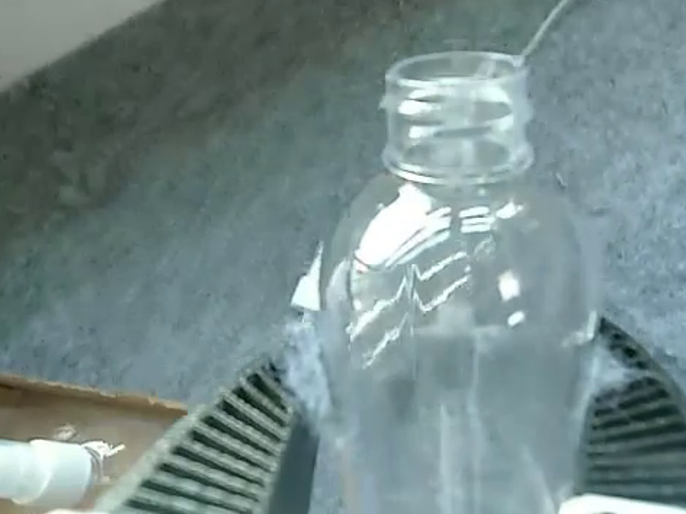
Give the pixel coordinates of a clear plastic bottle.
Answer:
(454, 314)

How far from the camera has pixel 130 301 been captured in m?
0.38

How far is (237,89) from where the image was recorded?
40.2 cm

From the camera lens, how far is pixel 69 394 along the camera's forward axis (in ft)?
1.13

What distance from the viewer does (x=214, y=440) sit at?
99 millimetres

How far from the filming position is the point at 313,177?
377mm

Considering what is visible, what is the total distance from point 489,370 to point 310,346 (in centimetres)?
3.1

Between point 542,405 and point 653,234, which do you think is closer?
point 542,405

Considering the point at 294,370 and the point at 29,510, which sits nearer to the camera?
the point at 294,370

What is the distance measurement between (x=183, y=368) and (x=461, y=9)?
0.26 meters

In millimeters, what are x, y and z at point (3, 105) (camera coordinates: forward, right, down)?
(431, -217, -98)

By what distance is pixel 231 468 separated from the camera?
95 mm

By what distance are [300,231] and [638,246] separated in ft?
0.59

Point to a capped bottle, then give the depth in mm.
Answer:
[12,468], 224 mm

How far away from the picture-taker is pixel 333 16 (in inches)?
15.86

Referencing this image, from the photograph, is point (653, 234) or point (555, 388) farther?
point (653, 234)

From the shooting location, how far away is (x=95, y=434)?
359 millimetres

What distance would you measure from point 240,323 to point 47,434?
0.388 ft

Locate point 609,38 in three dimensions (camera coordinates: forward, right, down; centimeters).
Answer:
(36.4, 15.1, -12.4)
